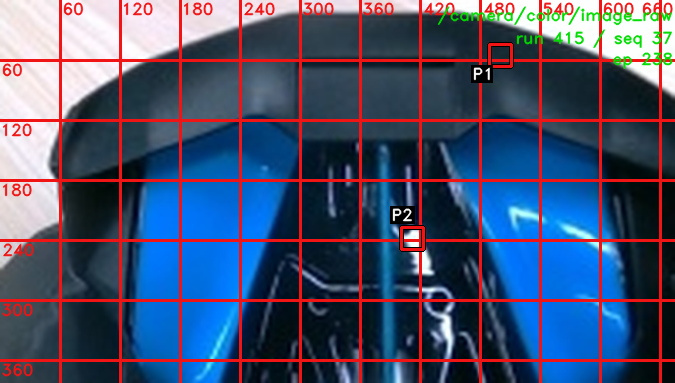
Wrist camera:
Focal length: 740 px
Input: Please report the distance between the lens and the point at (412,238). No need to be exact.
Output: 0.07 meters.
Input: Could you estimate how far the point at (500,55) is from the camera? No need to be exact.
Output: 0.07 meters.
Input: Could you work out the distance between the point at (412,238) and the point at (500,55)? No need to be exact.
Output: 0.02 meters.
